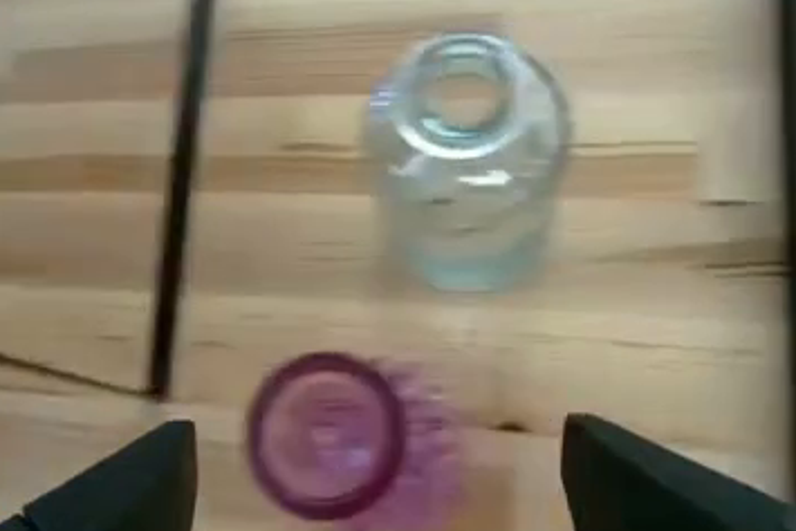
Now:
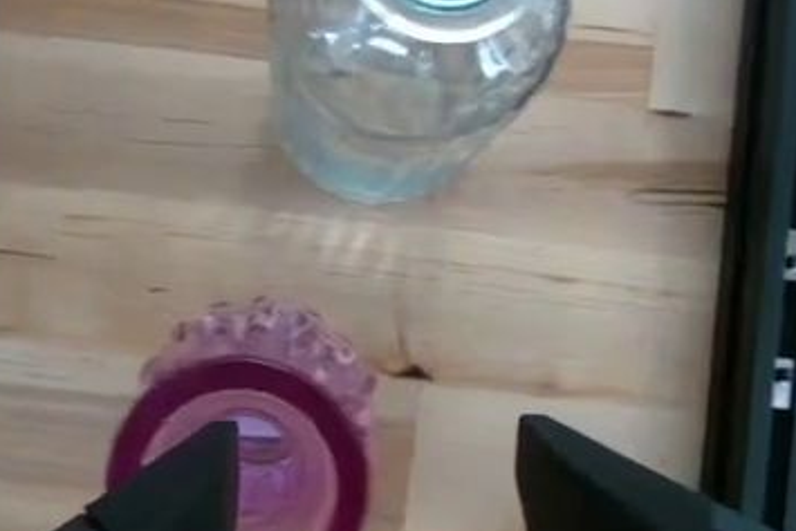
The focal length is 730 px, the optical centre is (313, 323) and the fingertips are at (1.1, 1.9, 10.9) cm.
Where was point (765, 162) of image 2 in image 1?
out of view
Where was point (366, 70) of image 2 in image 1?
[423, 184]
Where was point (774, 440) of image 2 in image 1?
out of view
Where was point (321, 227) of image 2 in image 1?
[431, 313]
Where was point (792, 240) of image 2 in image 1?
out of view
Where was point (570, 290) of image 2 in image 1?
[650, 353]
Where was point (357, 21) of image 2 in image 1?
[412, 155]
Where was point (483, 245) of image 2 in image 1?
[567, 320]
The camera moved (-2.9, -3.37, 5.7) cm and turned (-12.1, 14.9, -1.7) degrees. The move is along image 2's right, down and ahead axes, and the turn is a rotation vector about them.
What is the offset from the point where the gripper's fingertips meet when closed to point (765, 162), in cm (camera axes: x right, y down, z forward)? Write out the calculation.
In image 1: out of view, so can't triangulate
Estimated depth ≈ 20.5 cm
Right of the camera = (x − centre x) × depth / focal length = (765 − 313) × 20.5 / 730 = 12.7 cm
Down from the camera = (y − centre y) × depth / focal length = (162 − 323) × 20.5 / 730 = -4.5 cm
Offset = (right, down, depth) − fingertips = (12.7, -4.5, 20.5) − (1.1, 1.9, 10.9) = (11.6, -6.4, 9.6) cm
If I closed now, would that point be between the fingertips? no
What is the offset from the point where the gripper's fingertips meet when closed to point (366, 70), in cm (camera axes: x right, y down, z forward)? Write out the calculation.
In image 1: (423, 184)
Lens distortion: small
Without the rotation = (423, 184) rotated by (12.1, -14.9, 1.7) degrees = (239, 16)
Shift in x = 239 − 366 = -127 px
Pixels from centre = 239 − 313 = -74 px
Depth = (focal length × move right − pixels from centre × move ahead) / shift = (730 × (-2.9) − (-74) × 5.7) / (-127) = (-2117 − (-421.8)) / (-127) = -1695.2 / (-127) = 13.3 cm
Right of the camera = (x − centre x) × depth / focal length = (366 − 313) × 13.3 / 730 = 1.0 cm
Down from the camera = (y − centre y) × depth / focal length = (70 − 323) × 13.3 / 730 = -4.6 cm
Offset = (right, down, depth) − fingertips = (1.0, -4.6, 13.3) − (1.1, 1.9, 10.9) = (-0.1, -6.5, 2.4) cm
If I closed now, would that point be between the fingertips? no
